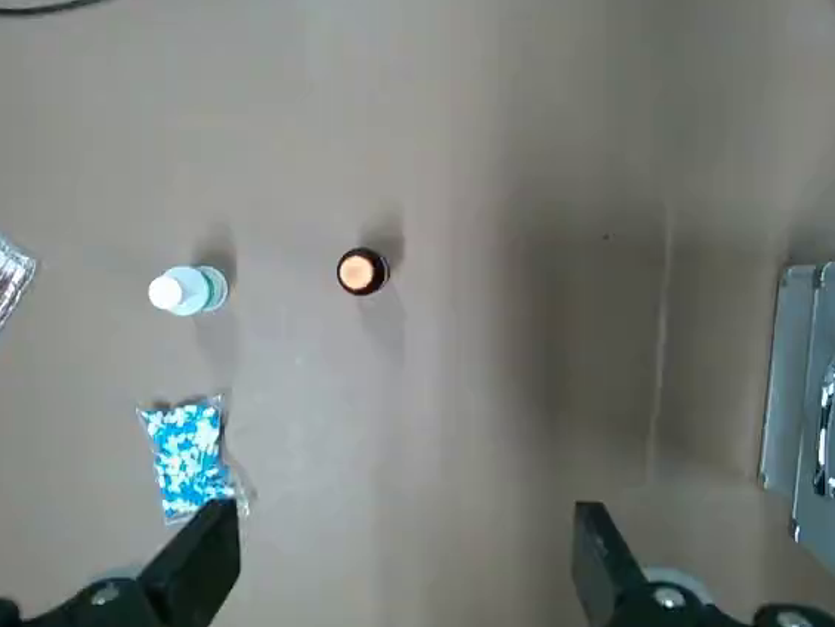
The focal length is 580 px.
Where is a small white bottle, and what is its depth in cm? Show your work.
Position in the image: (186, 290)
Edges: (188, 266), (188, 315)
Apparent size = 315 - 266 = 49 px
Real size ≈ 4.6 cm
Distance = focal length * real size / apparent size = 580 * 4.6 / 49 = 54.4 cm
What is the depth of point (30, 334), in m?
0.602
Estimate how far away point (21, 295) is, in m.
0.598
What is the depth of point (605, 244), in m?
0.608
